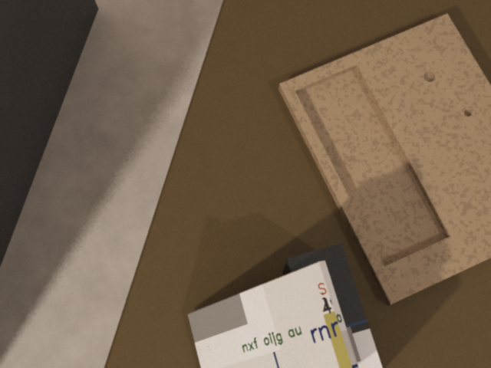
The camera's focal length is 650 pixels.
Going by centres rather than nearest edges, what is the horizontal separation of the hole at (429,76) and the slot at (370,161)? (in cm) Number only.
7
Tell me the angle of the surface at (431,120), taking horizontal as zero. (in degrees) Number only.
0
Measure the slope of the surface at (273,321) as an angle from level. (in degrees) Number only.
43
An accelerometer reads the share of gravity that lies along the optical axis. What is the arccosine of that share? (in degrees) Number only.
16
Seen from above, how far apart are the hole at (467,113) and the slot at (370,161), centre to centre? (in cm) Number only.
8
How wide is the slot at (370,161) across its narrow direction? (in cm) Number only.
5
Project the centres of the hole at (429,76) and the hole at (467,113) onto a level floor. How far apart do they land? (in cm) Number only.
4
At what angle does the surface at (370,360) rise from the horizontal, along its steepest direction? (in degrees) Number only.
0
